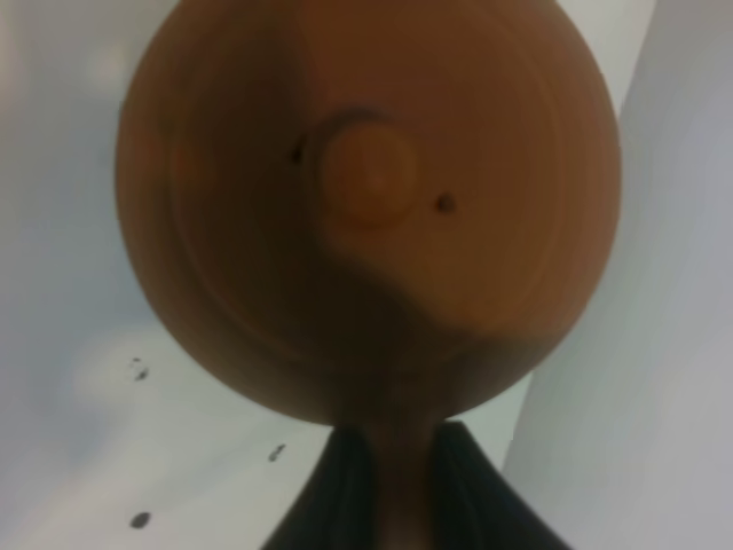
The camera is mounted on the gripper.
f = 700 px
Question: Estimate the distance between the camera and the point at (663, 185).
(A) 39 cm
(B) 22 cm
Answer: (A)

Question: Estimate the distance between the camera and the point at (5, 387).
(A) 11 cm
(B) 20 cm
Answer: (B)

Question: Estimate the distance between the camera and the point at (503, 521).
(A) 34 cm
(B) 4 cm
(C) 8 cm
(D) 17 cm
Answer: (C)

